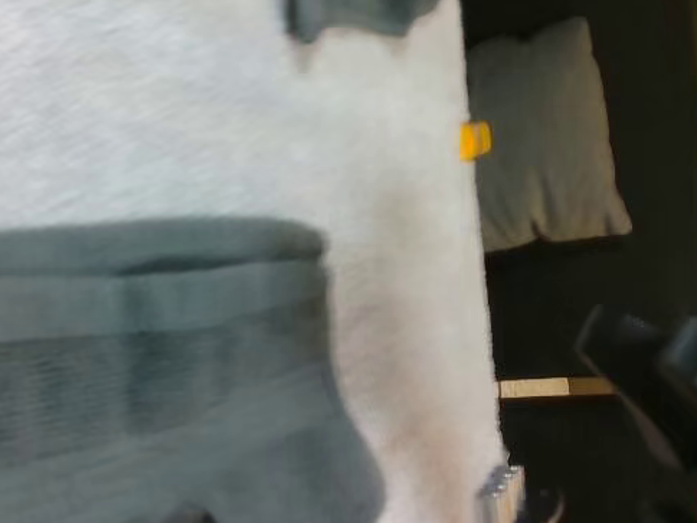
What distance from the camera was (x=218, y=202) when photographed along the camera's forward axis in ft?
1.046

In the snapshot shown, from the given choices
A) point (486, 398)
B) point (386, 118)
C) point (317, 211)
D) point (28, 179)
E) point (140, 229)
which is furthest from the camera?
point (486, 398)

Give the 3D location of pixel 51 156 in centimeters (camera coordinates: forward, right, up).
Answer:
(24.3, -8.1, 2.9)

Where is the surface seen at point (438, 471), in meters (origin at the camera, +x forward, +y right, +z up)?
(0.510, 0.052, -0.122)

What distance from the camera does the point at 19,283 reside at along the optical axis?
0.755 feet

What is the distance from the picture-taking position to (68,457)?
242 mm

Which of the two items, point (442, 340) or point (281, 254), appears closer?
point (281, 254)

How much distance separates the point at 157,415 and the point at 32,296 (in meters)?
0.062

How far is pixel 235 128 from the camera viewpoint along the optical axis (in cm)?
33.3

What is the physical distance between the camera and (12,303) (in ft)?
0.747

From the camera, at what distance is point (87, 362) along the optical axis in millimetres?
250

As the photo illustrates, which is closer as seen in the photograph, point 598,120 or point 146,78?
point 146,78

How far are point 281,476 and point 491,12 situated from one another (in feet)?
2.574

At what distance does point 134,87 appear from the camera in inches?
10.99

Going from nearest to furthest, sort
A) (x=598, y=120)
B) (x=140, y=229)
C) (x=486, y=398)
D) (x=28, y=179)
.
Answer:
(x=28, y=179) → (x=140, y=229) → (x=486, y=398) → (x=598, y=120)

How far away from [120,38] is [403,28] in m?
0.254

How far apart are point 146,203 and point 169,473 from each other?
0.085 meters

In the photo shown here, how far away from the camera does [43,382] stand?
235 mm

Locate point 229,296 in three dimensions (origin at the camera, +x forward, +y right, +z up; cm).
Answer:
(31.7, -4.3, -1.2)

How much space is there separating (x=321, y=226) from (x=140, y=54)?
0.440ft

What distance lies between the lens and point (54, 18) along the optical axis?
0.812 feet

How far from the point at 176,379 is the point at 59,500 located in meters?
0.057
